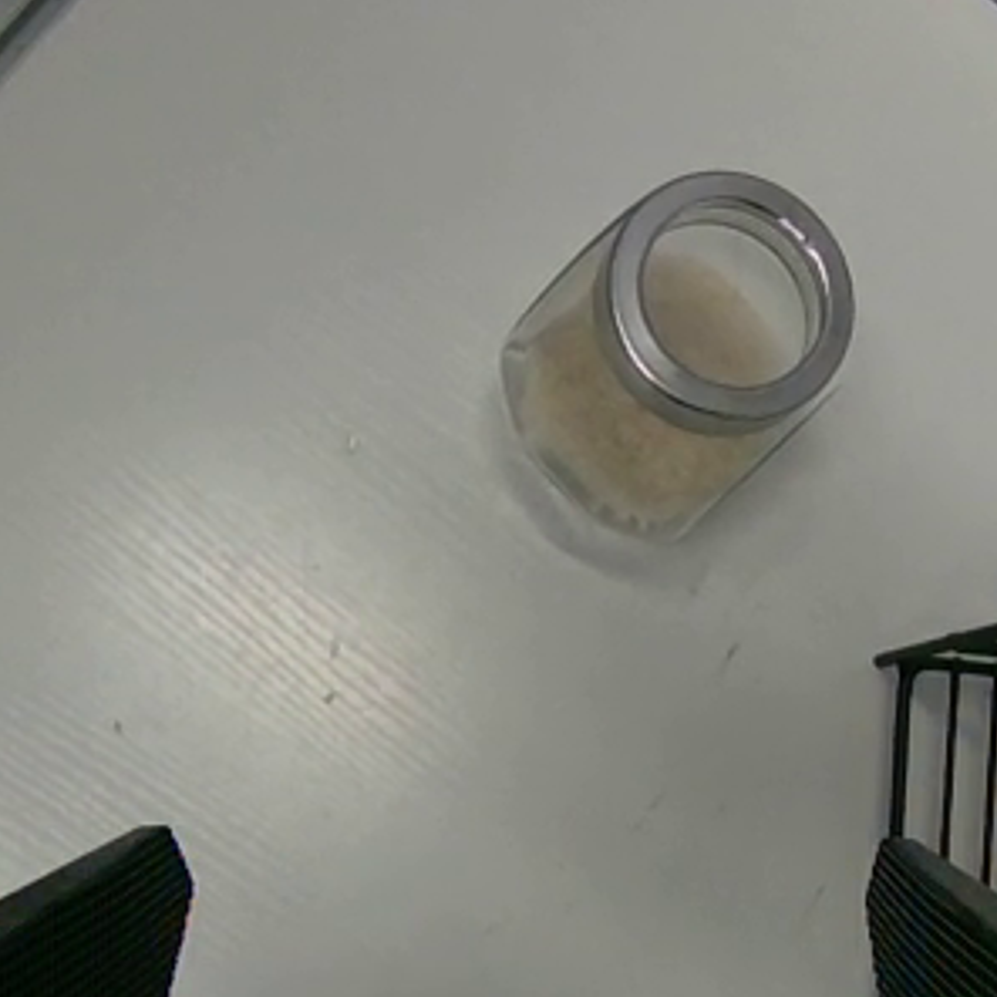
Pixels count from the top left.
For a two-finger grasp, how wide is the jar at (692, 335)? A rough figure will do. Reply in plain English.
Something like 73 millimetres.

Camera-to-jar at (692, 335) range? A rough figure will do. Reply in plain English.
I'd say 346 millimetres.

